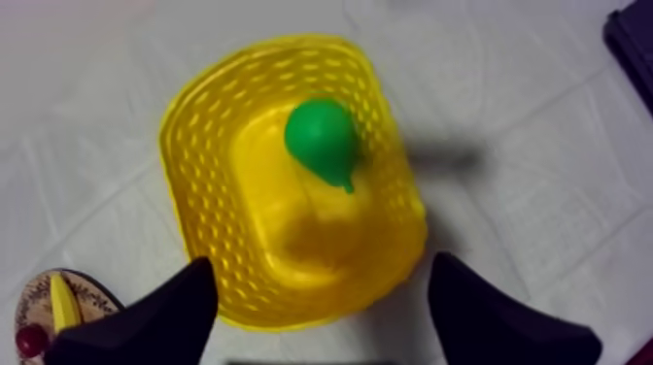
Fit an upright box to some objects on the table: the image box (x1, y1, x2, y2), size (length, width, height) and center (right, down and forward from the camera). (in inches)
- yellow plastic basket: [160, 35, 427, 331], [8.4, 7.0, 3.9], [-1.1, 0.1, 12.6] in

